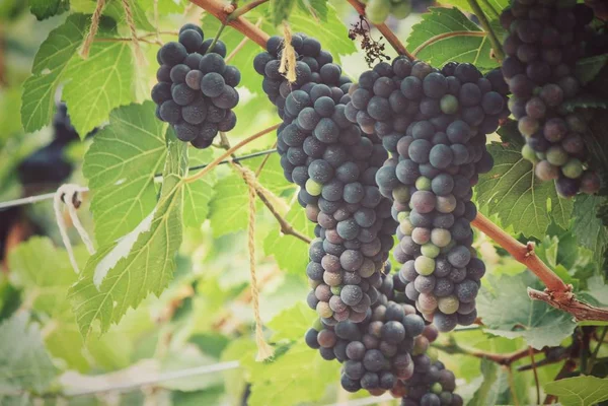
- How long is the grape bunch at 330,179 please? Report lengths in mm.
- 186 millimetres.
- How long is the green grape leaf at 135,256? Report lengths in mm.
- 152 millimetres.
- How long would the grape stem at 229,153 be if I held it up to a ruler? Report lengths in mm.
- 80 millimetres.
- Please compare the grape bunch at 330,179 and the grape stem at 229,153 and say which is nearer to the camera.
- The grape bunch.
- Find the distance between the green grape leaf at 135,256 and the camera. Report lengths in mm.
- 634 millimetres.
